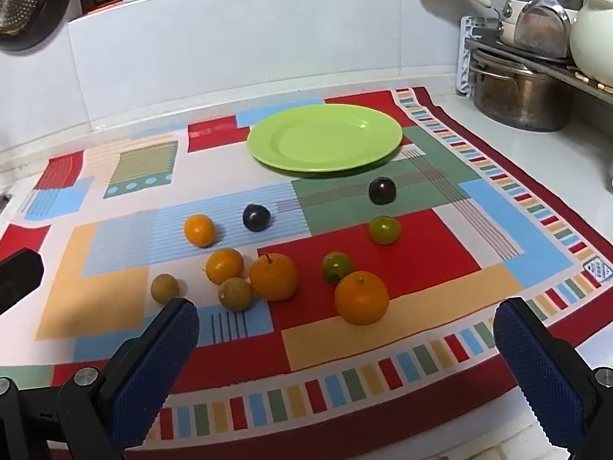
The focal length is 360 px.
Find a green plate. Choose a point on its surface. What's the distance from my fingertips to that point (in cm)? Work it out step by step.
Where the fingertips would meet: at (349, 291), depth ≈ 12.9 cm
Green plate: at (313, 137), depth ≈ 52.5 cm
Forward = object depth − fingertip depth = 52.5 − 12.9 = 39.6 cm
Right of the fingertips ≈ -5.0 cm
Down from the fingertips ≈ -11.7 cm
Distance = √(forward² + right² + down²) = √(39.6² + (-5.0)² + (-11.7)²) = 41.6 cm
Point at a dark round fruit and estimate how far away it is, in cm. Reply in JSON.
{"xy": [258, 216], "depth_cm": 34.7}
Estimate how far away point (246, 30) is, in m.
0.53
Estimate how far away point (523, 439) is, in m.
0.17
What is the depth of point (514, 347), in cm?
8.9
